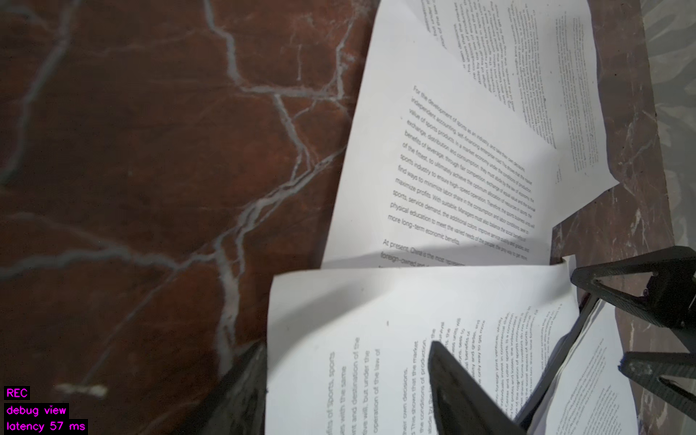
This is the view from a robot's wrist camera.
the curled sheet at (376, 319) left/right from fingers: right by 16 mm
